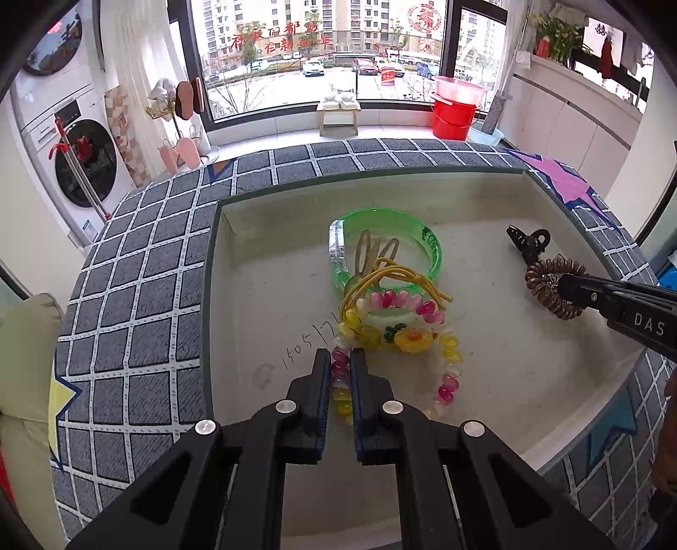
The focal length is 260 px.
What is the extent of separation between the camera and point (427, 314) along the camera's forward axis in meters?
0.121

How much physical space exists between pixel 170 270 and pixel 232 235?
62 mm

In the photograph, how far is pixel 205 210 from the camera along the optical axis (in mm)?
215

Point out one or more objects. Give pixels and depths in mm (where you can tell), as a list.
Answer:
- tray (220, 296): 137 mm
- green bangle (436, 250)
- bead bracelet (448, 380)

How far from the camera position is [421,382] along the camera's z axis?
0.123 m

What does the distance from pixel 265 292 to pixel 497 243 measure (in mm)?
178

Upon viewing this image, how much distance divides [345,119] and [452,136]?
74.1 centimetres

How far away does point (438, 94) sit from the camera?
130.2 centimetres

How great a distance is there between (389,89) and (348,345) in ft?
6.606

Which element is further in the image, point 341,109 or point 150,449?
point 341,109

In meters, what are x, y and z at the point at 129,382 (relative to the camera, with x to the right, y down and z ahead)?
(-0.141, 0.062, 0.123)

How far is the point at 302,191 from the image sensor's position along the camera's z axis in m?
0.175

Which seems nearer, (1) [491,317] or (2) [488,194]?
(1) [491,317]

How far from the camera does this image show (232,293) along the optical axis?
156 mm

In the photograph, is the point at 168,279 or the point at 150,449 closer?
the point at 150,449

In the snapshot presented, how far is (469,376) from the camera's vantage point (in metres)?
0.125

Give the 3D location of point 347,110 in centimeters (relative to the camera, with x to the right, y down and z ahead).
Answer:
(4.0, -112.9, 137.1)

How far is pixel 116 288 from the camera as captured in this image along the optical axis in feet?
0.542
